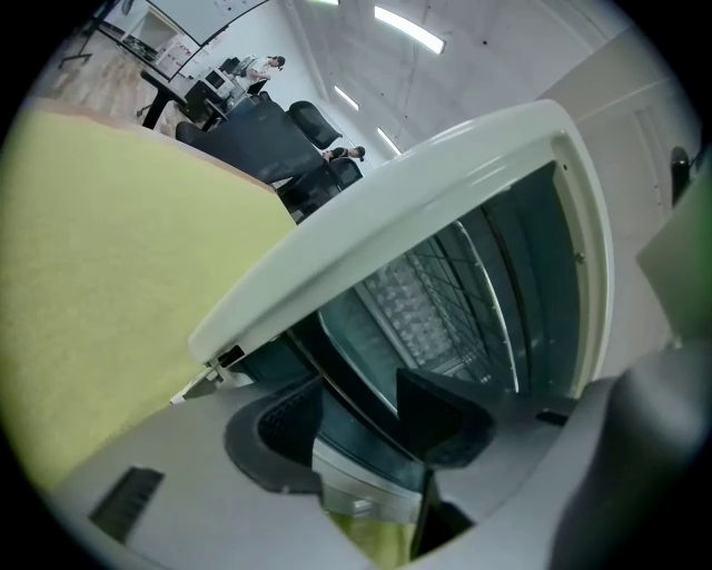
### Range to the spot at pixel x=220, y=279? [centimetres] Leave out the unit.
14.4

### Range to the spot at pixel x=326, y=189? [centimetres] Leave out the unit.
105.2

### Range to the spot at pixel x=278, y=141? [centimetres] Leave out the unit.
58.8

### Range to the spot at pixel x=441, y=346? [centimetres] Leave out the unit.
33.2

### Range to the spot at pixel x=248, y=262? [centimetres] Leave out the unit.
19.8

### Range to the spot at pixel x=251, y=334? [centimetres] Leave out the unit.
6.7

